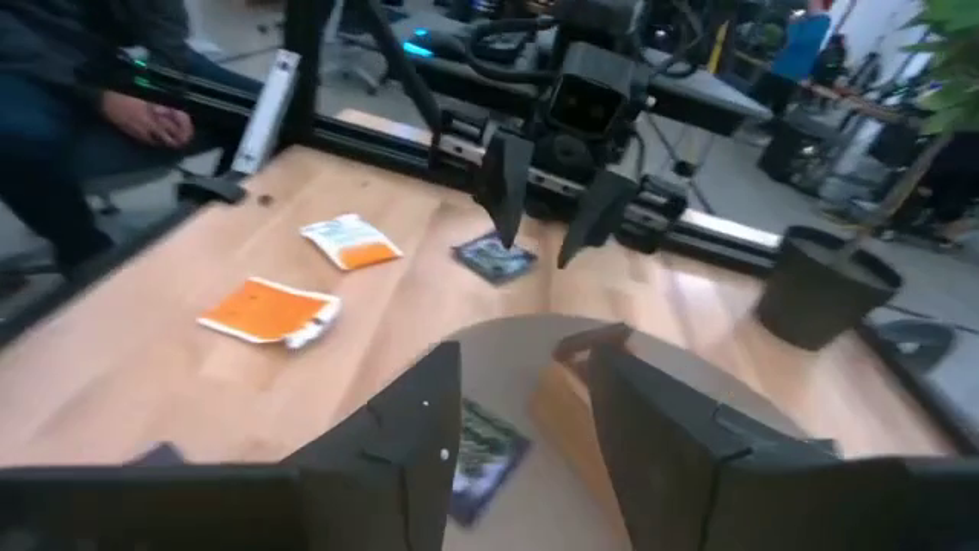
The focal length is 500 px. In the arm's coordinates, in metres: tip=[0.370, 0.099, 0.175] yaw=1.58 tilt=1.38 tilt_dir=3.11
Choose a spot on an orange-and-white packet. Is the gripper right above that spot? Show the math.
Orange-and-white packet: pixel (358, 247)
Spot straight below the gripper: below the image
Error right in the image ≈ -0.092 m
Error up in the image ≈ 0.327 m
Image right, in the arm's axes = (cos(yaw), sin(yaw)) = (cos(1.58), sin(1.58)) = (-0.009, 1.000)
Image up, in the arm's axes = (-sin(yaw), cos(yaw)) = (-1.000, -0.009)
Move = error right * image right + error up * image up = -0.092 * (-0.009, 1.000) + 0.327 * (-1.000, -0.009) = (-0.326, -0.095) m
Target = tip + move = (0.370, 0.099) + (-0.326, -0.095) = (0.044, 0.004) m
Length of the move = sqrt((-0.326)^2 + (-0.095)^2) = 0.340 m
Lined up (within 0.02 m)? 0.340 >= 0.02, so no
